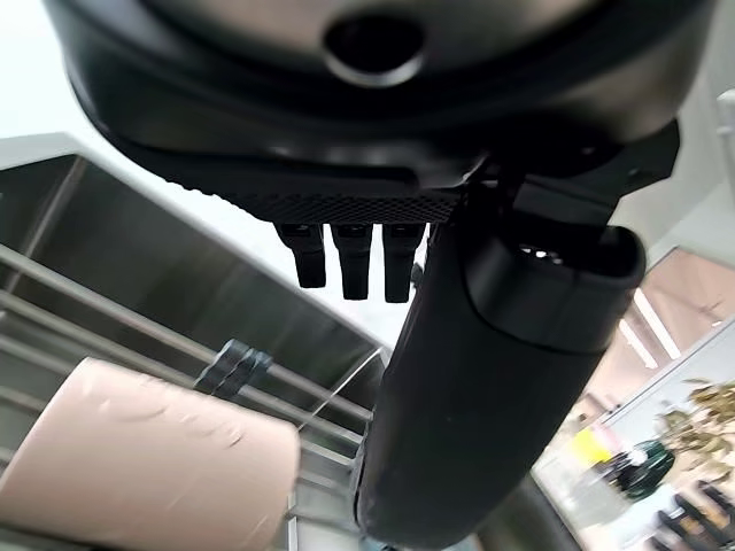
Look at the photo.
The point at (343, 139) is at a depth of 55 mm.
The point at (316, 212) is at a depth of 79 mm.
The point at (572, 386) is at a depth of 65 mm.
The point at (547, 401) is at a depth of 67 mm.
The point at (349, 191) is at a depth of 64 mm.
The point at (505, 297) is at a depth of 59 mm.
